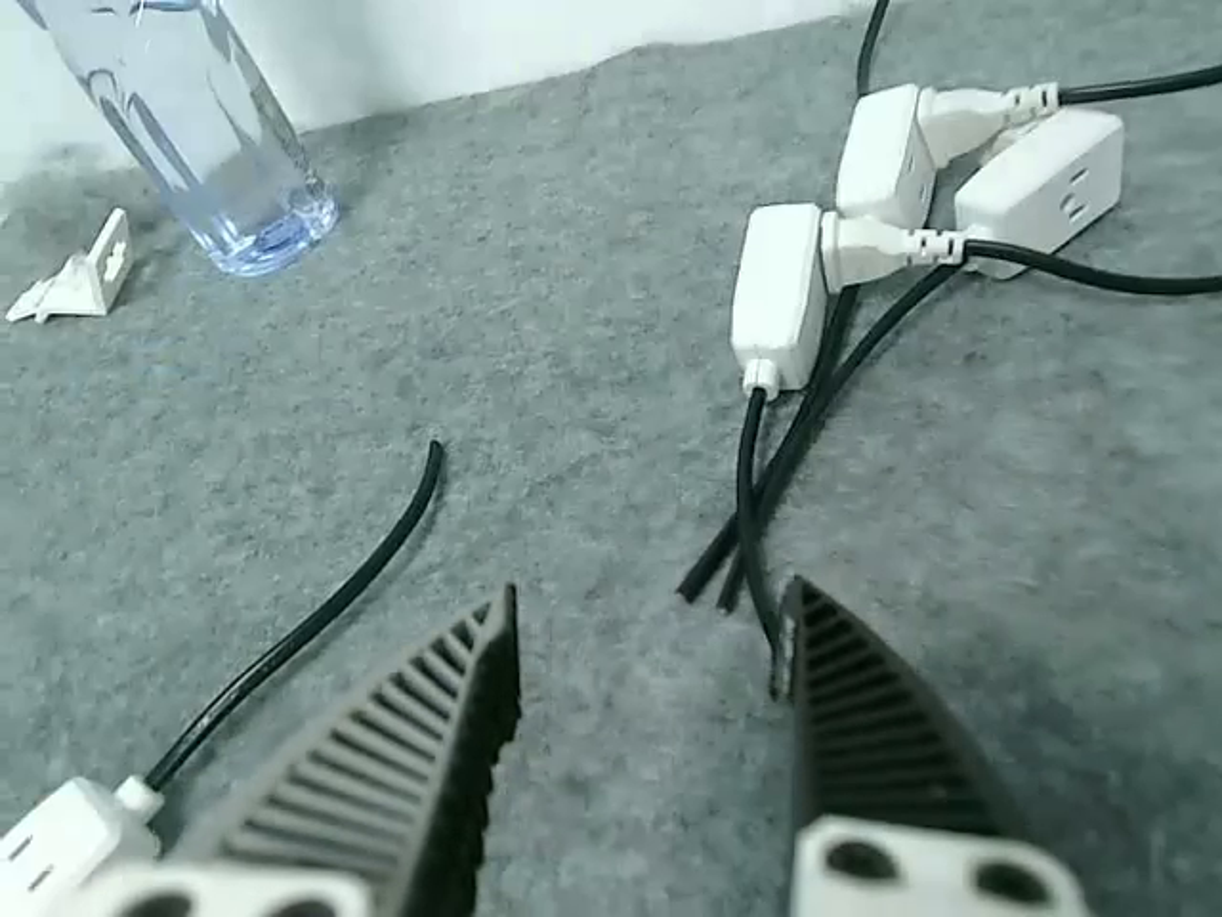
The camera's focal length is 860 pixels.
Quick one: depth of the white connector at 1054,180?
24.4 centimeters

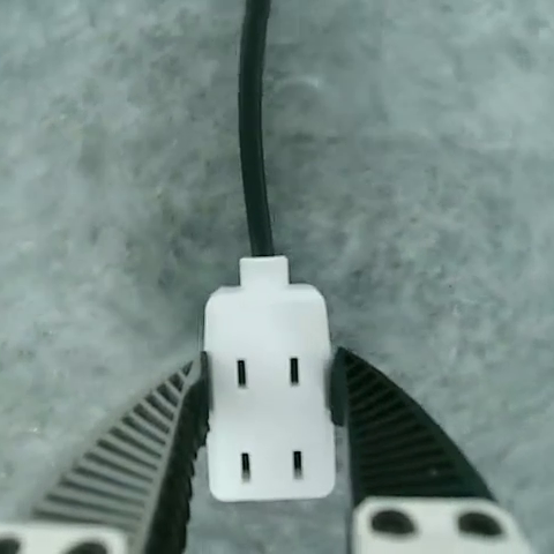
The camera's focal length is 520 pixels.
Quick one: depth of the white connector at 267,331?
11.5 centimeters

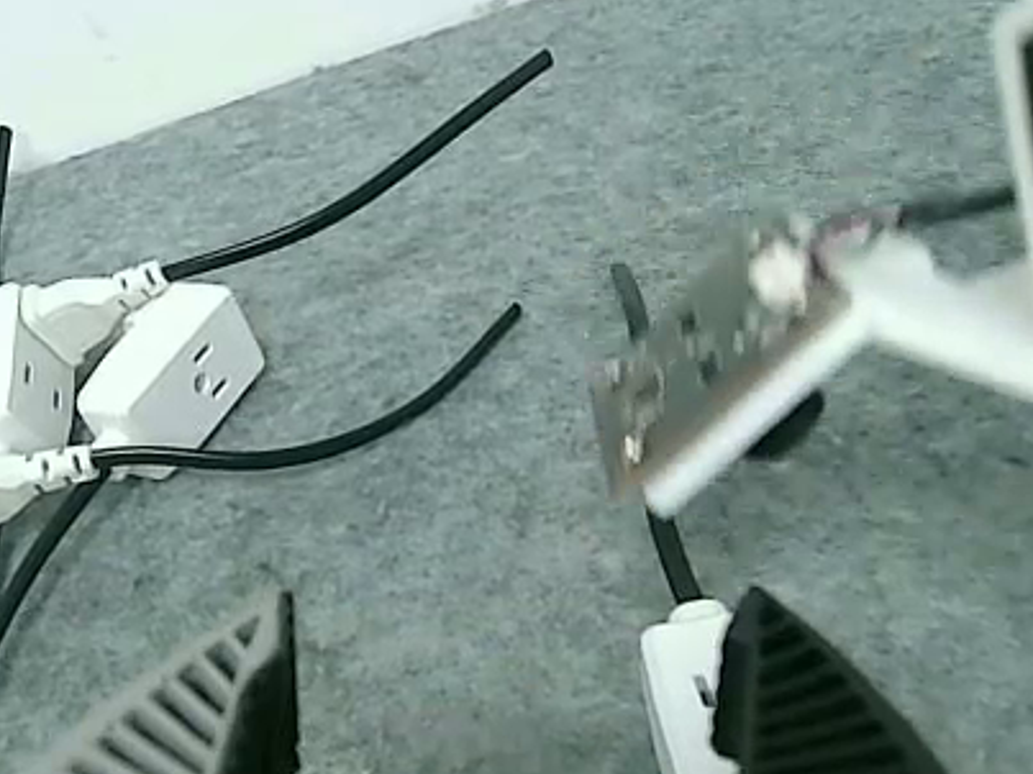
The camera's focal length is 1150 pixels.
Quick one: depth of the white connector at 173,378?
29.1 centimeters

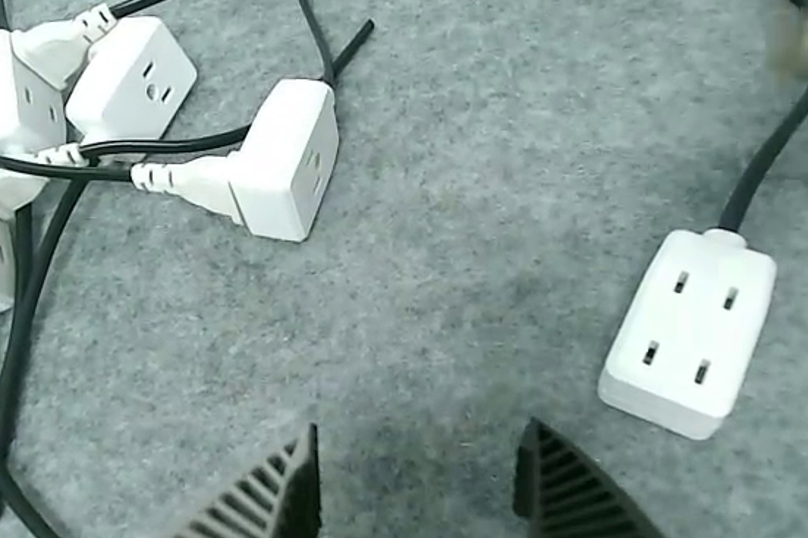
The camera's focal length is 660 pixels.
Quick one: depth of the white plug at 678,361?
15.9 centimeters

